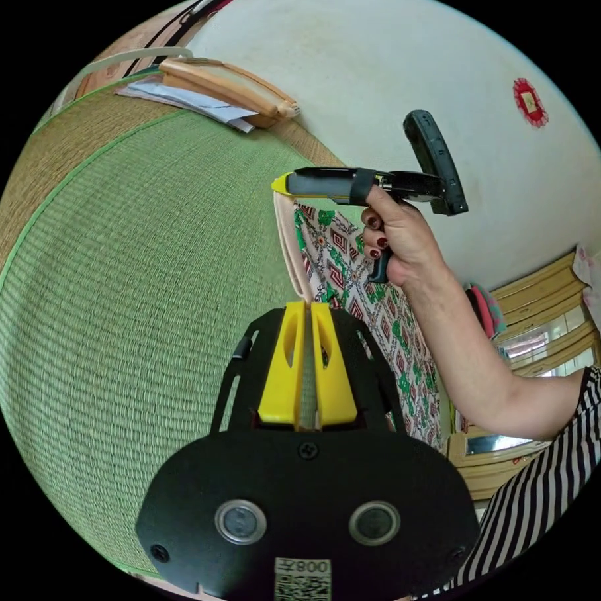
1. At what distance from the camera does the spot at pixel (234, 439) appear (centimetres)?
about 4.7 cm
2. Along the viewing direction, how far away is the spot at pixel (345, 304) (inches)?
about 11.0 in
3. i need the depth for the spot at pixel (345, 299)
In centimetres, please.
about 28.3 cm
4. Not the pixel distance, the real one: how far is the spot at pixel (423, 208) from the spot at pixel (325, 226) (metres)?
about 0.711 m
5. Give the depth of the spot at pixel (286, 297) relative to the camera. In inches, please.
about 8.1 in
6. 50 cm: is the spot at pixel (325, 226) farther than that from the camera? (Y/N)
N
